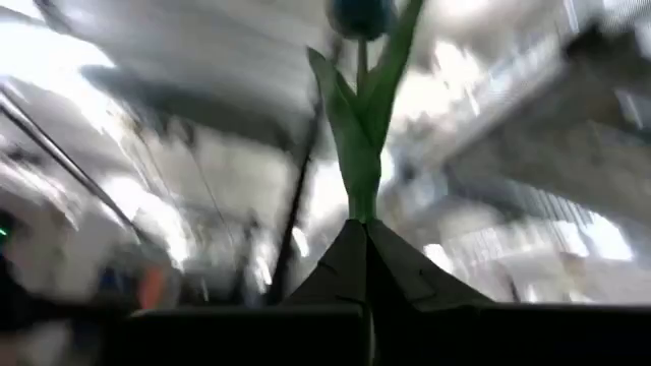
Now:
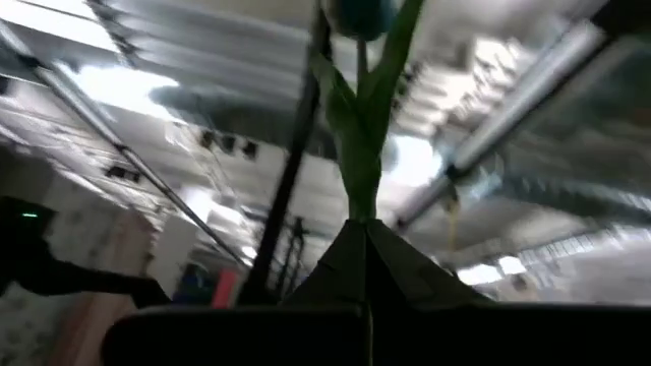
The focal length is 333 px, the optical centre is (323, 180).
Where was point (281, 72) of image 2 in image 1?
[237, 56]
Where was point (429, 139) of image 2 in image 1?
hidden
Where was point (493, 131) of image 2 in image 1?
[453, 134]
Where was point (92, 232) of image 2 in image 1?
out of view
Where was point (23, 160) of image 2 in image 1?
out of view
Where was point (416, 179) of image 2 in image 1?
hidden
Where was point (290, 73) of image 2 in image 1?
[248, 58]
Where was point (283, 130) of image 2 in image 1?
[232, 119]
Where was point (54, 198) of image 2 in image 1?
out of view
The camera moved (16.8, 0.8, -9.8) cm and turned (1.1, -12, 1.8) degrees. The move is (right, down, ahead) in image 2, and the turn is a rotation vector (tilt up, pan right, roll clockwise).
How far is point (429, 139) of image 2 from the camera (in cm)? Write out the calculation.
Same point in image 1: hidden, so can't triangulate
Estimated depth ≈ 261.8 cm
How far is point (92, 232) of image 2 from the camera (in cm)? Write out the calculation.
Same point in image 1: out of view, so can't triangulate
Estimated depth ≈ 254.1 cm
